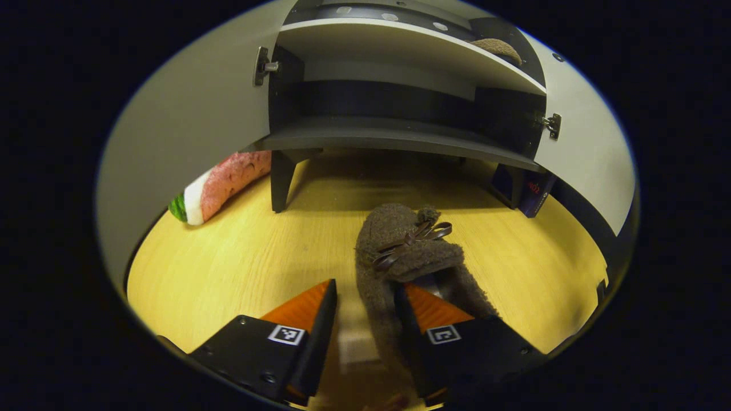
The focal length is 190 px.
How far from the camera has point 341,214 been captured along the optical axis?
0.25 meters

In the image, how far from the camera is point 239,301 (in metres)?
0.13

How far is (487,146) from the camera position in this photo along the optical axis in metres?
0.22

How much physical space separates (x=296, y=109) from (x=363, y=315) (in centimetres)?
41.4

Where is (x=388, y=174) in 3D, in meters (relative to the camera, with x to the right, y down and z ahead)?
(0.048, -0.079, 0.360)

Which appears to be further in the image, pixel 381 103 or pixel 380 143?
pixel 381 103

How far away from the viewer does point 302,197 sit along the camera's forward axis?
0.28m

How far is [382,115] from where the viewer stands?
1.339ft

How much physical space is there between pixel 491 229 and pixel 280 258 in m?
0.31

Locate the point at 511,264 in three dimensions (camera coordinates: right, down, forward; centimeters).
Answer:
(20.7, 8.9, 18.4)

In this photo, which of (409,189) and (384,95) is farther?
(384,95)

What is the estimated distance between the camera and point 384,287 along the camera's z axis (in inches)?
5.30

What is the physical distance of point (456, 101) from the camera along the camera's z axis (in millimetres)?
376

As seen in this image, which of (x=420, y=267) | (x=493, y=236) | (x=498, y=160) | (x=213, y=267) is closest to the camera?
(x=420, y=267)

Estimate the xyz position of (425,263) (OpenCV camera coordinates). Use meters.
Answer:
(0.043, 0.044, 0.119)

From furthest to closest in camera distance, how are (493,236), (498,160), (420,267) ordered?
(493,236) → (498,160) → (420,267)

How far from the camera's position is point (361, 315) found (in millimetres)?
139

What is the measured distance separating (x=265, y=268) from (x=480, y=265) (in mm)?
256

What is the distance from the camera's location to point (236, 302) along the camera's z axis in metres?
0.13

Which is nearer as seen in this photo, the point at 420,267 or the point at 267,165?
the point at 420,267

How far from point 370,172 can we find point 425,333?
1.091 ft

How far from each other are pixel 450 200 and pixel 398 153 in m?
0.24

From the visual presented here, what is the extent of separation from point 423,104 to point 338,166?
29.7 centimetres
